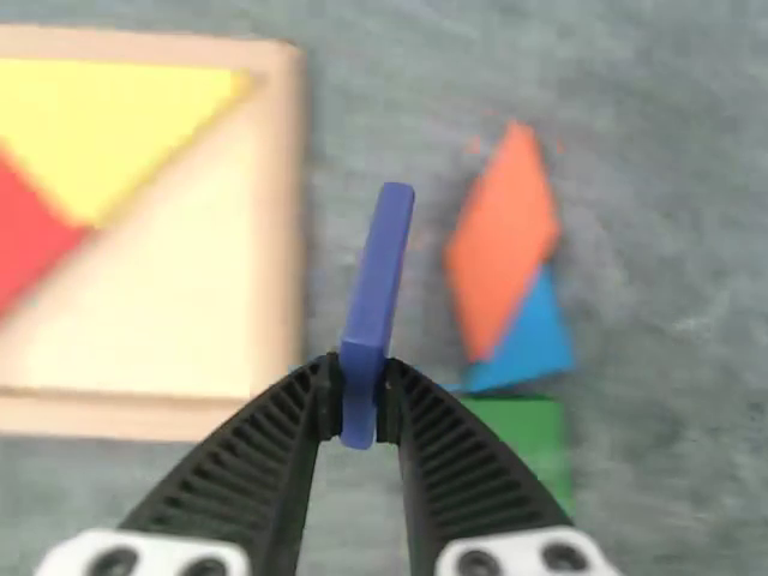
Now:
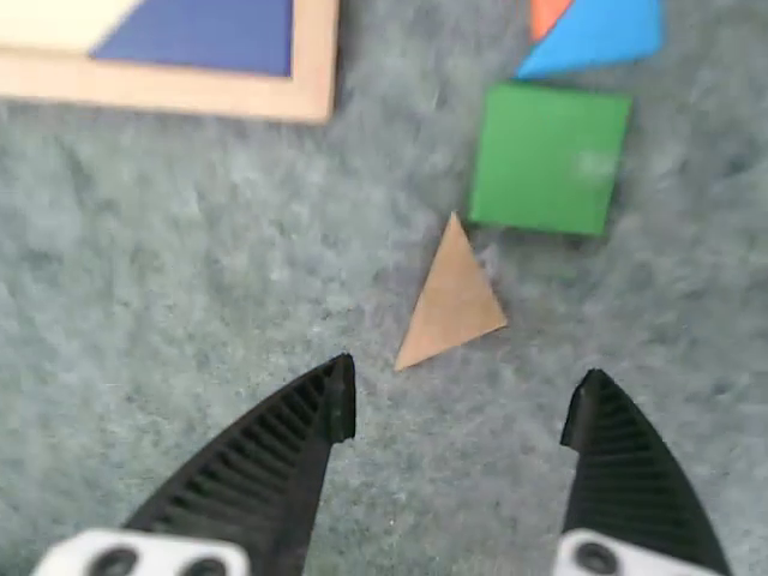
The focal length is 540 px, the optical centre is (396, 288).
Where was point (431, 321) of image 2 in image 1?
out of view
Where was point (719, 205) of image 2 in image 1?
[659, 472]
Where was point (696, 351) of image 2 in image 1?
out of view
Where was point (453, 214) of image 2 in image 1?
hidden
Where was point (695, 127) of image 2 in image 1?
[621, 411]
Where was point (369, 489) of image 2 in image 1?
out of view
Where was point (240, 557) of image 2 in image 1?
on the gripper
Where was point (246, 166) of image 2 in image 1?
hidden
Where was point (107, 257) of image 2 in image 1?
out of view
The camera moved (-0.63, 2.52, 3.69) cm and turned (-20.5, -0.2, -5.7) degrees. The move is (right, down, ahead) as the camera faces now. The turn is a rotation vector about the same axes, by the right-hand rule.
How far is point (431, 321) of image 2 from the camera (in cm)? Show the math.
Match in image 1: out of view, so can't triangulate
Depth by eye ≈ 15.6 cm
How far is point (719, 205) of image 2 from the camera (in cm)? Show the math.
Match in image 1: (659, 472)
Lens distortion: small
With the camera's turn undone = (659, 472) rotated by (20.5, 0.2, 5.7) degrees = (636, 296)
Parallax in y = 296 - 205 = 91 px
Pixels from centre = 296 - 288 = 8 px
Depth = (focal length · move down - pixels from centre · move ahead) / parallax = (540 · 2.52 - 8 · 3.69) / 91 = (1360.8 - 29.52) / 91 = 1331.28 / 91 = 14.6 cm
